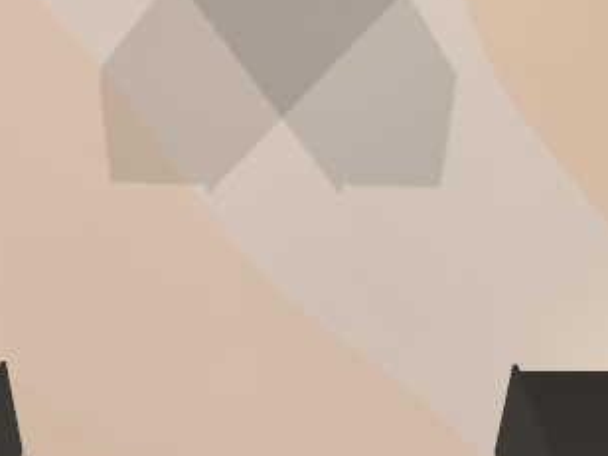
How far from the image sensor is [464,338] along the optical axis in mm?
119

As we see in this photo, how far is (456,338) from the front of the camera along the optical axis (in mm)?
119

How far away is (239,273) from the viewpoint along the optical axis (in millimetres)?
111

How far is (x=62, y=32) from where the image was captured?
0.301 feet

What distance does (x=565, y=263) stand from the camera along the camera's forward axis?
11.2cm

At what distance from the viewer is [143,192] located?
0.340ft
